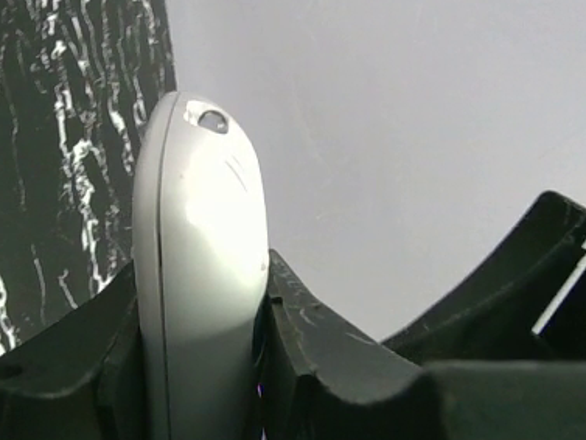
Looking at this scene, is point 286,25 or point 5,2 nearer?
point 5,2

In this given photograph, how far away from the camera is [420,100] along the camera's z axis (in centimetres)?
72.5

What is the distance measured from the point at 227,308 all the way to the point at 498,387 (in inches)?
2.35

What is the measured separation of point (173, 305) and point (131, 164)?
47.7 centimetres

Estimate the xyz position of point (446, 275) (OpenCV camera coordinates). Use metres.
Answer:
(0.179, 0.065, 0.747)

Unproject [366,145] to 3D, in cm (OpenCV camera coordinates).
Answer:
(8.6, -9.0, 74.0)

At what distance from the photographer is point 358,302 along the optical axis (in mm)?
766

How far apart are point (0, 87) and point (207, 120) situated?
312 millimetres

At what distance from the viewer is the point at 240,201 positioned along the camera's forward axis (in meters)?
0.091

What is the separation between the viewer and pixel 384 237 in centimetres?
75.1

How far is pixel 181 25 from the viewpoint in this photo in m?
0.731

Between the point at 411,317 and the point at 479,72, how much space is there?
299 millimetres

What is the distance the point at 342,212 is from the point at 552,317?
51.3 cm

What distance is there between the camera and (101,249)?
1.545 ft

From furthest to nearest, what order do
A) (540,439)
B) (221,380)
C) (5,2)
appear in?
(5,2) → (221,380) → (540,439)

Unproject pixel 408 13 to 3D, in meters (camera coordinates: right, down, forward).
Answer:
(0.133, -0.242, 0.714)

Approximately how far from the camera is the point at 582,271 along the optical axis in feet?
0.810

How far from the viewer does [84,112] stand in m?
0.458

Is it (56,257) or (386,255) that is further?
(386,255)

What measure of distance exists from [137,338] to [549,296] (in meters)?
0.187

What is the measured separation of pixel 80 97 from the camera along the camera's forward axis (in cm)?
45.4

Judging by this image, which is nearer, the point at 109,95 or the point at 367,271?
the point at 109,95

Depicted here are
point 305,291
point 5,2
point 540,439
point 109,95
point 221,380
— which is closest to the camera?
point 540,439
